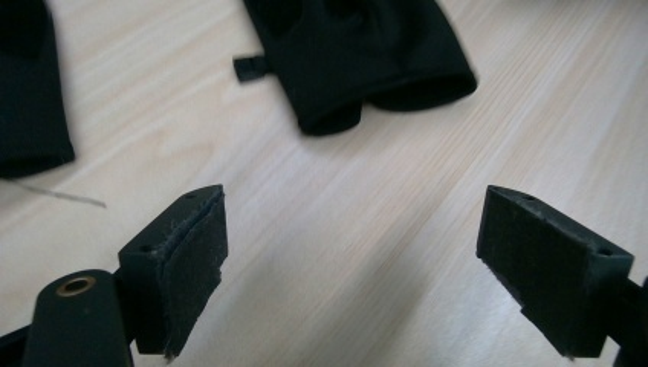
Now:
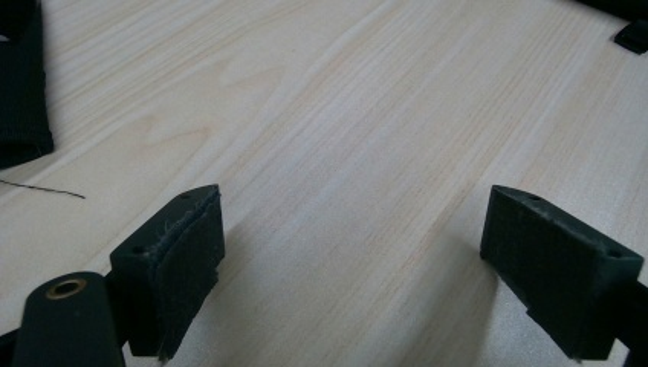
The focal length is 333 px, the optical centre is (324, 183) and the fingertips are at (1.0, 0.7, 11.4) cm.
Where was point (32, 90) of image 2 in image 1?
[54, 104]
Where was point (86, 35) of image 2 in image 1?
[97, 47]
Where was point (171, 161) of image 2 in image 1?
[182, 173]
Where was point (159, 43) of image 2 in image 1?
[166, 59]
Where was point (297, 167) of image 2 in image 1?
[290, 184]
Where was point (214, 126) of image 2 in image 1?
[219, 141]
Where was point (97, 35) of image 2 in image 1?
[107, 48]
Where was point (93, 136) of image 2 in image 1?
[110, 148]
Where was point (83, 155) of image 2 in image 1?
[102, 166]
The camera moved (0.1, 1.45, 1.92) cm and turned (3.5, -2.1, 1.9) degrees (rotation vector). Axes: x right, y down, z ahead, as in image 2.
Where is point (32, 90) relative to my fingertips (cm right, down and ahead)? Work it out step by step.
Match in image 1: (54, 104)
Lens distortion: small
Without the rotation = (54, 104) rotated by (-3.5, 2.1, -1.9) degrees = (75, 136)
Disparity in y = 136 − 90 = 46 px
Pixels from centre = 136 − 183 = -47 px
Depth = (focal length × move down − pixels from centre × move ahead) / disparity = (333 × 1.45 − (-47) × 1.92) / 46 = (482.85 − (-90.24)) / 46 = 573.09 / 46 = 12.5 cm
Right of the camera = (x − centre x) × depth / focal length = (32 − 324) × 12.5 / 333 = -11.0 cm
Down from the camera = (y − centre y) × depth / focal length = (90 − 183) × 12.5 / 333 = -3.5 cm
Offset = (right, down, depth) − fingertips = (-11.0, -3.5, 12.5) − (1.0, 0.7, 11.4) = (-12.0, -4.2, 1.1) cm
Between the fingers? no
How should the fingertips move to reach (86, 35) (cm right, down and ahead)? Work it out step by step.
Match in image 1: (97, 47)
Lens distortion: small
Without the rotation = (97, 47) rotated by (-3.5, 2.1, -1.9) degrees = (115, 80)
Disparity in y = 80 − 35 = 45 px
Pixels from centre = 80 − 183 = -103 px
Depth = (focal length × move down − pixels from centre × move ahead) / disparity = (333 × 1.45 − (-103) × 1.92) / 45 = (482.85 − (-197.76)) / 45 = 680.61 / 45 = 15.1 cm
Right of the camera = (x − centre x) × depth / focal length = (86 − 324) × 15.1 / 333 = -10.8 cm
Down from the camera = (y − centre y) × depth / focal length = (35 − 183) × 15.1 / 333 = -6.7 cm
Offset = (right, down, depth) − fingertips = (-10.8, -6.7, 15.1) − (1.0, 0.7, 11.4) = (-11.8, -7.4, 3.7) cm
Between the fingers? no
